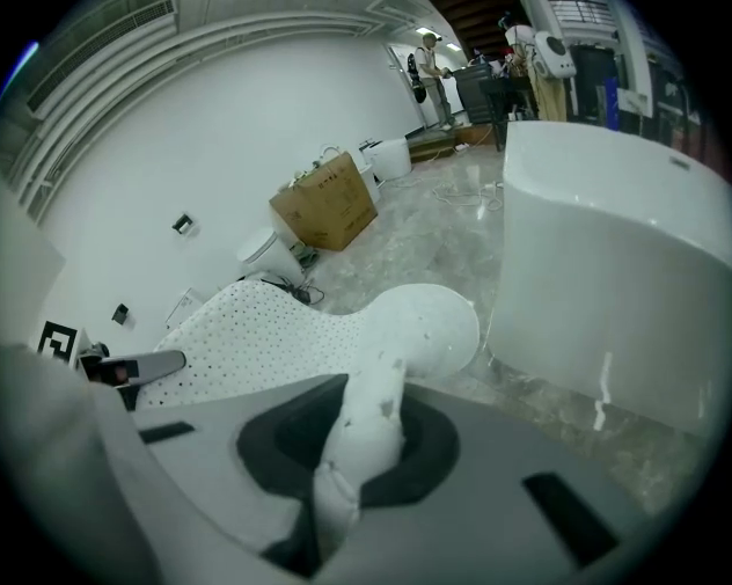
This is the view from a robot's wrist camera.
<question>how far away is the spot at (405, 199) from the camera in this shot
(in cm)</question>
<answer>158.7 cm</answer>
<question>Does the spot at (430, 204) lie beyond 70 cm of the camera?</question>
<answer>yes</answer>
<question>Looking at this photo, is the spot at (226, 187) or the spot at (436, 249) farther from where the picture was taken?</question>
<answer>the spot at (226, 187)</answer>
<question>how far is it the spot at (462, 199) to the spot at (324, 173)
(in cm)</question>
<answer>107.1 cm</answer>
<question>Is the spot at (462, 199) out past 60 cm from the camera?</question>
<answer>yes</answer>
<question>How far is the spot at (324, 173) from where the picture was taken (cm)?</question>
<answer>112.9 cm</answer>
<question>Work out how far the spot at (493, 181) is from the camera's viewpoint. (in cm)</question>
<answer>116.5 cm</answer>
